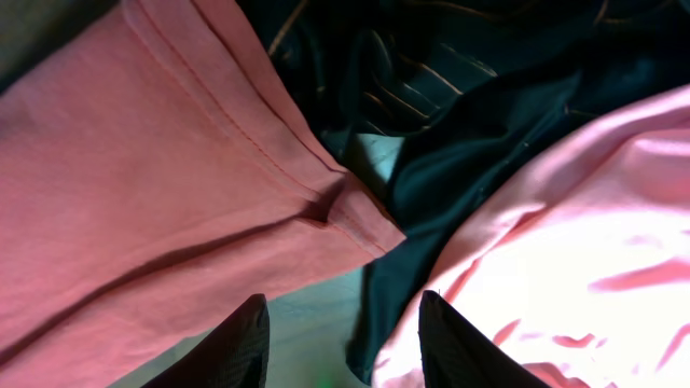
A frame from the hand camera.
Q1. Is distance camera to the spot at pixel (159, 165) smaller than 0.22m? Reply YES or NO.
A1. YES

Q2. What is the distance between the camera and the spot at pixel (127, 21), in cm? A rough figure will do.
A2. 10cm.

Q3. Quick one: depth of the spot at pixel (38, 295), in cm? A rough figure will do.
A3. I'd say 19cm.

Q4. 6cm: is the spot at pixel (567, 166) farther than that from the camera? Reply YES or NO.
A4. YES

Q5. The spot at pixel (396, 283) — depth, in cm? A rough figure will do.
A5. Approximately 20cm.

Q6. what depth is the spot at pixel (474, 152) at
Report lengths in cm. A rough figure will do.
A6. 14cm.

